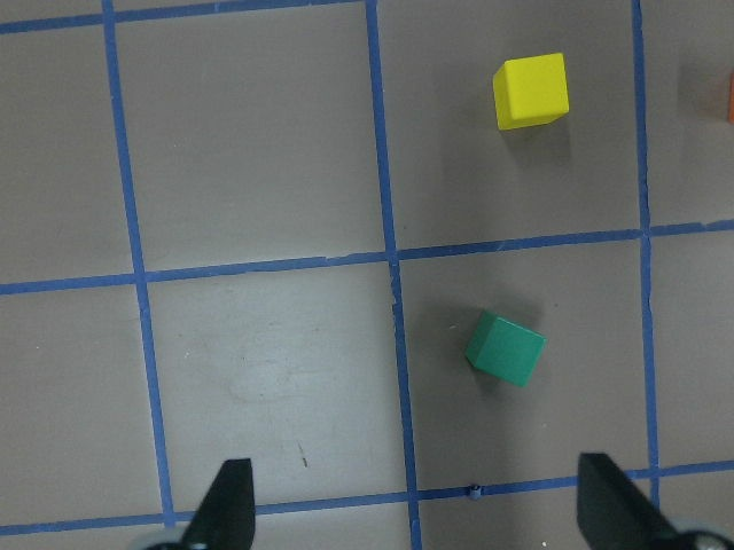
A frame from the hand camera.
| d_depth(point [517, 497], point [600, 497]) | 39 cm |
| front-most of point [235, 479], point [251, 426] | Point [235, 479] |
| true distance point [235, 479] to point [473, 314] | 40 cm |
